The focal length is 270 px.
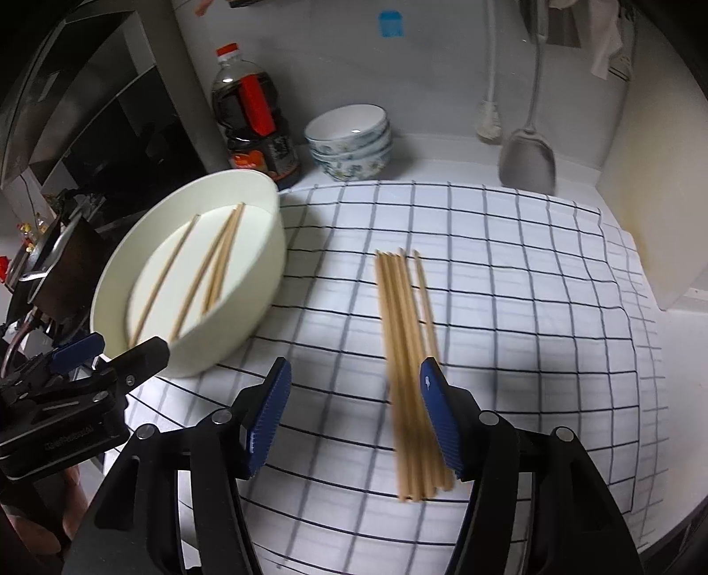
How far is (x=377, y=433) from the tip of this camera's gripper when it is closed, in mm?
102

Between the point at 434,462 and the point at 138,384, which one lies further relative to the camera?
the point at 434,462

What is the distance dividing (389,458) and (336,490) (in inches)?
1.97

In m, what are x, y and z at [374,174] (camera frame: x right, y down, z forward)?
(0.026, -0.180, 0.354)

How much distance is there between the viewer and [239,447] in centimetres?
6.7

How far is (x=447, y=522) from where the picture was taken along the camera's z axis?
15.1 centimetres

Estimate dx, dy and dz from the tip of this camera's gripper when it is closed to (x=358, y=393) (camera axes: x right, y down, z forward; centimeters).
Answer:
(0.1, 4.1, 9.3)

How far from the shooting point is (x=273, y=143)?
33.3 centimetres

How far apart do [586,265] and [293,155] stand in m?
0.45

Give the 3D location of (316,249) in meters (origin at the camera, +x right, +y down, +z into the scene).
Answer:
(-0.047, -0.062, 0.318)

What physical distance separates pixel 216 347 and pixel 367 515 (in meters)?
0.19

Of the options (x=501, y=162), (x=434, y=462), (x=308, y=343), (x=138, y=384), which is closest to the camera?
(x=138, y=384)

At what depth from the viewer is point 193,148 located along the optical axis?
13.88 inches

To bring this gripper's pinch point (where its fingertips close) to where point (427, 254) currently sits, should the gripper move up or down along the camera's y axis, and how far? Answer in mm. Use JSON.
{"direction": "up", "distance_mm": 88}

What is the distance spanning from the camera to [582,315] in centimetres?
21.8

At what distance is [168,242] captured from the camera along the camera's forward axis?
351 millimetres

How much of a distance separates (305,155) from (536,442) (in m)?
0.49

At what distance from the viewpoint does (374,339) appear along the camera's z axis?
24.8 centimetres

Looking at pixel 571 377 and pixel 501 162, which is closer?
pixel 571 377

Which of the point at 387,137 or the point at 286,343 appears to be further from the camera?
the point at 387,137

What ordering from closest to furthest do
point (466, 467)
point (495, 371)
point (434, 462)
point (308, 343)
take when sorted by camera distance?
point (466, 467) < point (434, 462) < point (495, 371) < point (308, 343)

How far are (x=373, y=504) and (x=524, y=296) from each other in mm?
242

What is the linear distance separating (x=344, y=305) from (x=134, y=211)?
633 millimetres

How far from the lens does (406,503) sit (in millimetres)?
166

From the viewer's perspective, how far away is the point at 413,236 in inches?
12.12

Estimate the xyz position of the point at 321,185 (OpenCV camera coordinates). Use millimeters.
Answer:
(-51, -168, 369)

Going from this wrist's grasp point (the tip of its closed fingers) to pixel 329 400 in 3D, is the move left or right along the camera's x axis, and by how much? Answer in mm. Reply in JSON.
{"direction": "left", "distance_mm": 24}
